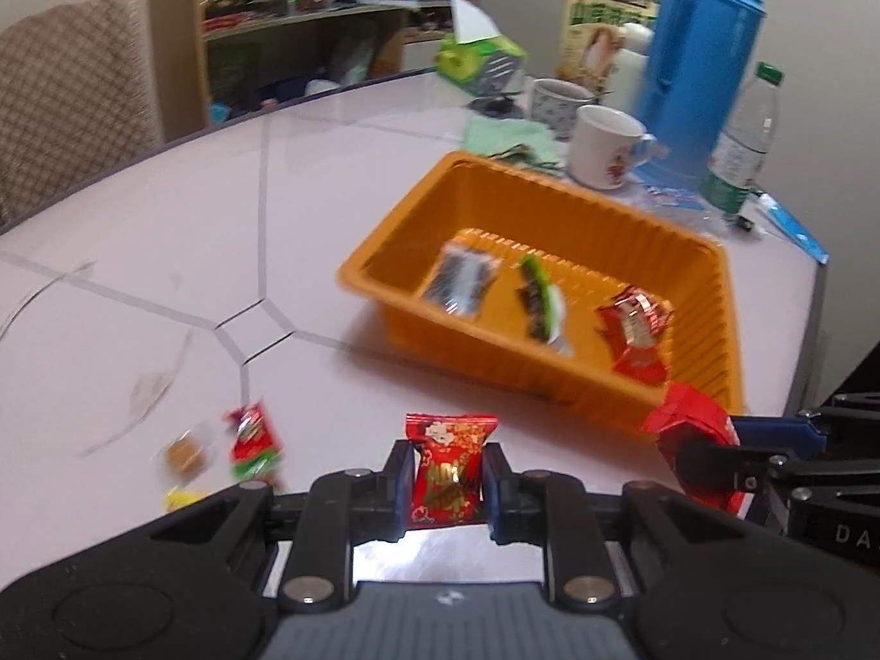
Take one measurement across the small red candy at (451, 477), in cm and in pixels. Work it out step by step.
Real span: about 3.7 cm
Edge pixels: (451, 416), (451, 525)
Span in pixels = 525 - 416 = 109 px
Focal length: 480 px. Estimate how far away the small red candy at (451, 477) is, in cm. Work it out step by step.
Distance = focal length * real span / span in pixels = 480 * 3.7 / 109 = 16.3 cm
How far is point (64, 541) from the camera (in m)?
0.21
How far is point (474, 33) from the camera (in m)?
0.67
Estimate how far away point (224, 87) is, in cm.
117.0
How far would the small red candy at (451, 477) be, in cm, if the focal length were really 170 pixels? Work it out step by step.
Distance = focal length * real span / span in pixels = 170 * 3.7 / 109 = 5.8 cm
